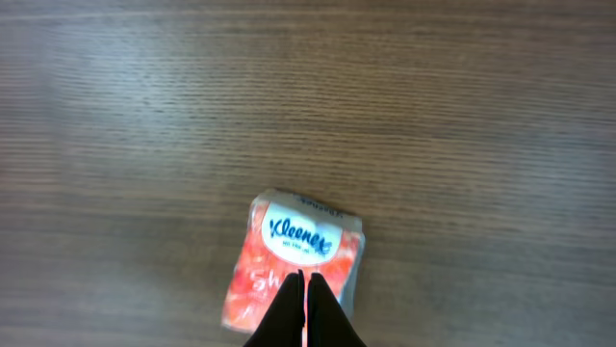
Query: From the camera, how far is pixel column 159, row 123?
A: 17.1 cm
B: 8.2 cm
Result: A: 17.1 cm
Query: What's the z-distance of pixel column 399, row 211 from the camera?
A: 16.9 cm
B: 36.6 cm
Result: A: 16.9 cm
Query: I want to know how far pixel column 294, row 280 is from the camera.
A: 3.9 cm
B: 8.4 cm
C: 18.0 cm
D: 1.8 cm
Result: B: 8.4 cm
Query: Could you check if pixel column 146, row 328 is closer to the camera than 30 cm?
A: No
B: Yes
Result: B: Yes
Query: How far would I have to move to get from pixel column 294, row 280 to pixel column 159, row 123 in a straight line?
A: 24.7 cm
B: 12.9 cm
Result: B: 12.9 cm
Query: Estimate depth: pixel column 566, row 112.
A: 15.6 cm
B: 34.1 cm
Result: A: 15.6 cm
Query: depth of pixel column 533, row 59
A: 15.3 cm
B: 32.7 cm
Result: A: 15.3 cm
